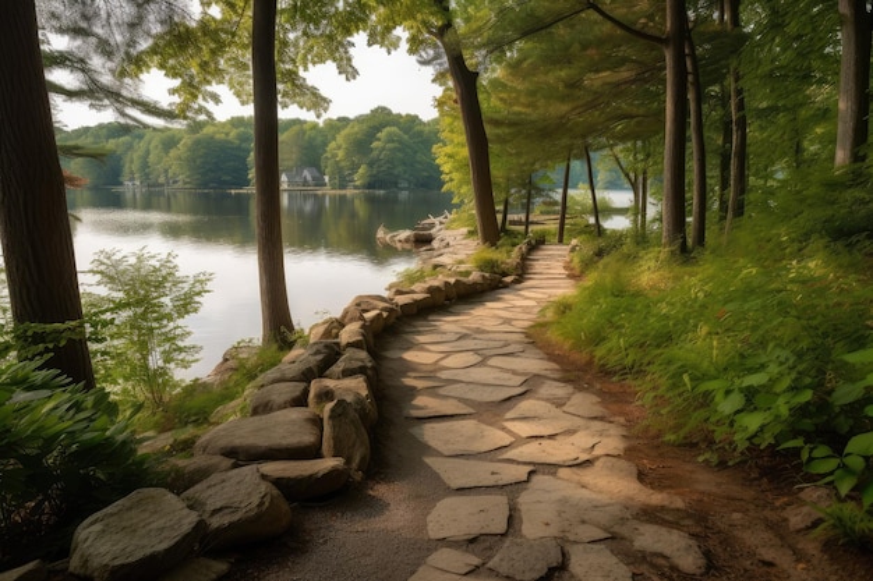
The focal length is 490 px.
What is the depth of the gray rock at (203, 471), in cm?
215.8
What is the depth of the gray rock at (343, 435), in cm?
252.1
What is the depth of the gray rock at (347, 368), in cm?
350.2
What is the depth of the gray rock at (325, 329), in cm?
468.2
